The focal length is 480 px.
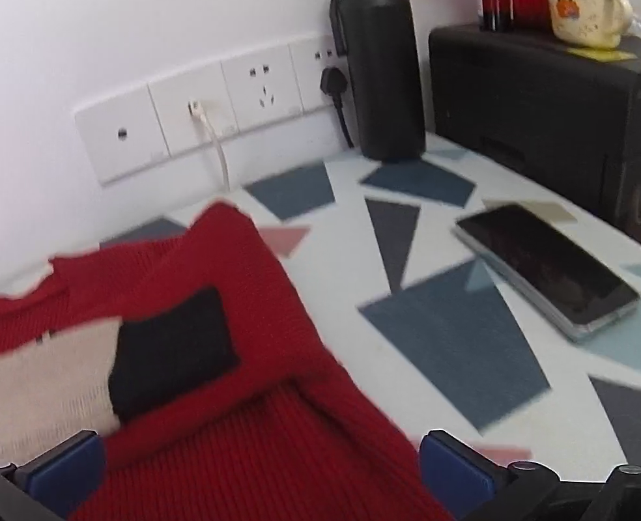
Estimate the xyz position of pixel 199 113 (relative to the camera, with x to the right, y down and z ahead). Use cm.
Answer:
(-12.3, -15.6, 48.2)

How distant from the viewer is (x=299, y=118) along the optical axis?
547 mm

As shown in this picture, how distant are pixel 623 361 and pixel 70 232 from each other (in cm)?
52.0

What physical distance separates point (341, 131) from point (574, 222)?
0.970 ft

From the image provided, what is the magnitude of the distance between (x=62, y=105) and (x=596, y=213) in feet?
1.754

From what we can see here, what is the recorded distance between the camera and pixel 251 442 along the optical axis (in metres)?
0.240

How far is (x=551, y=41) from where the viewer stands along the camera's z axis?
0.433 metres

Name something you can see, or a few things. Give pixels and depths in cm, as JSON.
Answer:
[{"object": "patterned table", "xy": [512, 335], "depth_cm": 29.6}, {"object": "red cardigan", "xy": [219, 450], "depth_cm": 23.7}]

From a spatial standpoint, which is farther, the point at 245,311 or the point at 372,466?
the point at 245,311

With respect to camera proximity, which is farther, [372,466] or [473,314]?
[473,314]

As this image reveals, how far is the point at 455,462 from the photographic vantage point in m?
0.105

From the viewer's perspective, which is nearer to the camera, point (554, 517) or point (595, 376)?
point (554, 517)

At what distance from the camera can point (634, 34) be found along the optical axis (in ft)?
1.564

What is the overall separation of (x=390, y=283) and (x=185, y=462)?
0.195m

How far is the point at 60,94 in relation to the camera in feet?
1.376

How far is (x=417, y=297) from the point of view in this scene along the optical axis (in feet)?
1.115

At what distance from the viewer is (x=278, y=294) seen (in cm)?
30.6

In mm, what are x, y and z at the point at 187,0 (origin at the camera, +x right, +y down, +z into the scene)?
(-128, -273, 437)
